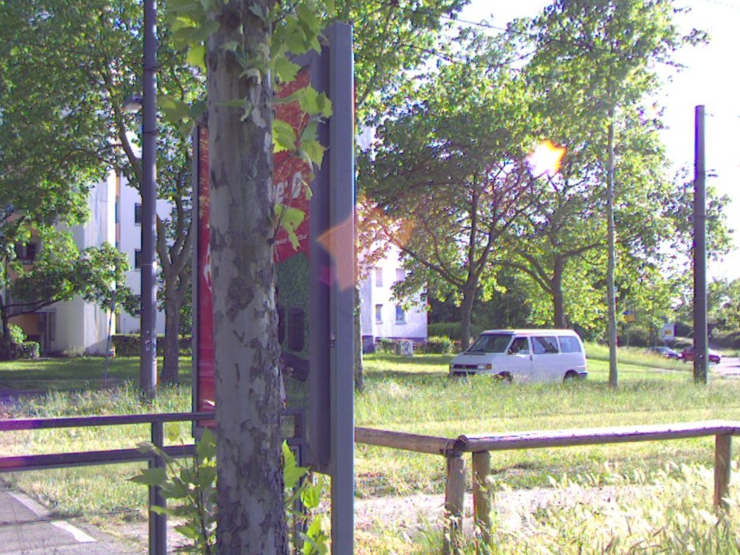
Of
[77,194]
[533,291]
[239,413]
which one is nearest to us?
[239,413]

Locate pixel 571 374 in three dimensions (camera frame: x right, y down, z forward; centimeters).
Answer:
(532, 256, 2290)

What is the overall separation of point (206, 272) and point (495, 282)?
4593 cm

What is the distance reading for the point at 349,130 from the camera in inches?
150

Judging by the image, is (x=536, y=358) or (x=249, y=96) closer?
(x=249, y=96)

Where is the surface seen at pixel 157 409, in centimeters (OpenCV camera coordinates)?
(-83, 50, 302)

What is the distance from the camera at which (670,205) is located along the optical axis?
37.8m

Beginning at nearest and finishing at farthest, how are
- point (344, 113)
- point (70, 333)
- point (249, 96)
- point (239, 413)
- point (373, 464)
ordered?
point (249, 96) → point (344, 113) → point (239, 413) → point (373, 464) → point (70, 333)

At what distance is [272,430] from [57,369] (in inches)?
1007

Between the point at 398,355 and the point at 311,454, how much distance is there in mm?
37852

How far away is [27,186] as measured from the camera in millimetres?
23482

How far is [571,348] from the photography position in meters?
27.2

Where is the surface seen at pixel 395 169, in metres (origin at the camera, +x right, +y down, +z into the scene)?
(0.91, -4.29, 34.41)

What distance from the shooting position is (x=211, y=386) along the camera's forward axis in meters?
2.37

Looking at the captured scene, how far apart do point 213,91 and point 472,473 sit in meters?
6.65

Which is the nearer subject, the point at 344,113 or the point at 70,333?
the point at 344,113

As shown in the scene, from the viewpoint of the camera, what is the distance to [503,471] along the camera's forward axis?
335 inches

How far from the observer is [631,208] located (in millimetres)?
35138

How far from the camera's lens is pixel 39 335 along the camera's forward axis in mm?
43346

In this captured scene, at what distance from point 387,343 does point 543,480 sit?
1918 inches

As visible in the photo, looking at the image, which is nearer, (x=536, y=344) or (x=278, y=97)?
(x=278, y=97)

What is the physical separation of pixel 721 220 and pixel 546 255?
8.61 m

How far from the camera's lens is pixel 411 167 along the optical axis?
34.2 m
